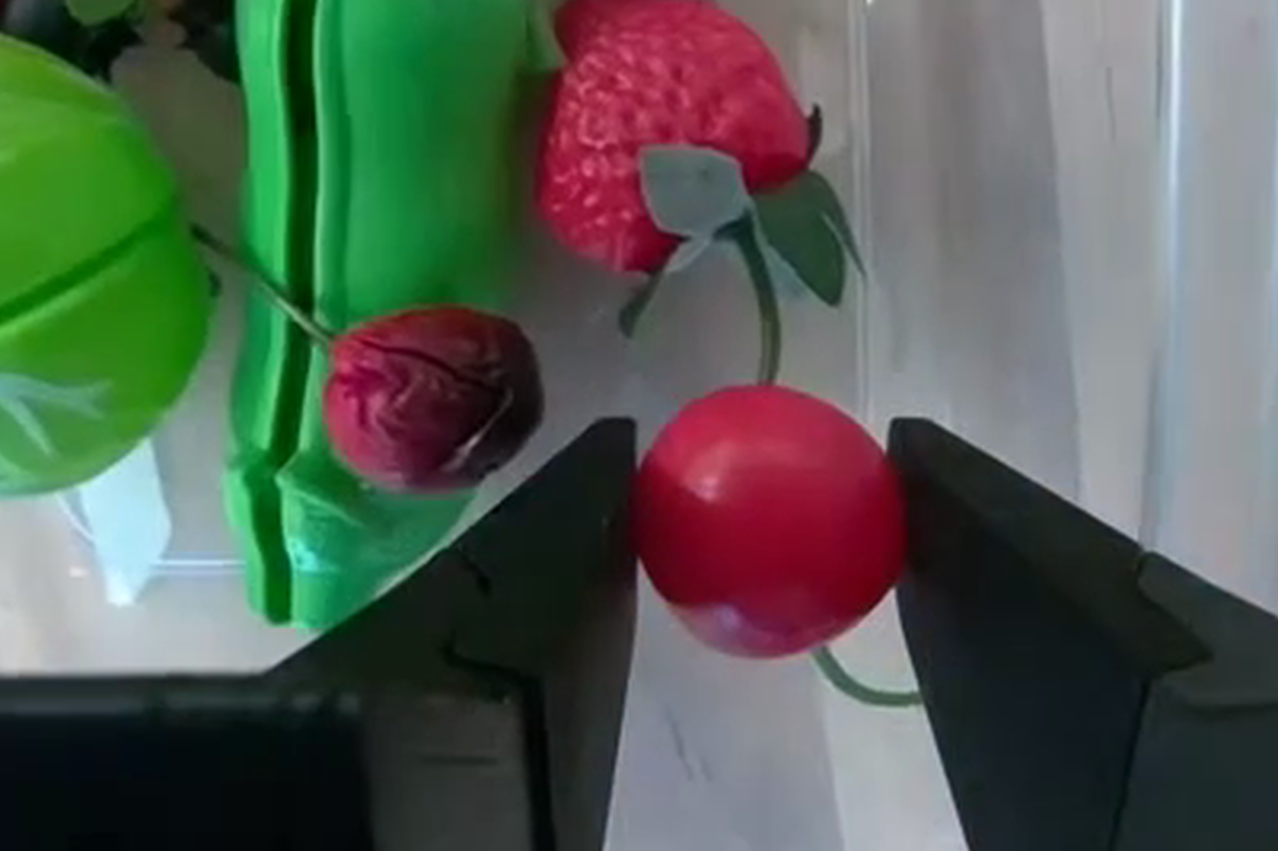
Since the strawberry at <664, 119> won't move, the dark little fruit at <428, 396> must go to the right in the image to meet it.
Vertical direction in the photo, the tub at <1270, 94> to the dark little fruit at <428, 396>: down.
The side of the image the tub at <1270, 94> must move toward to reach the strawberry at <664, 119> is the left.
Compared with the pea pod, the tub at <1270, 94> sits to the right in the photo.
In distance from the camera, the red cherry compared with the tub at <1270, 94> is closer.
For the dark little fruit at <428, 396> to get to the red cherry, it must be dragged across the image to the right.
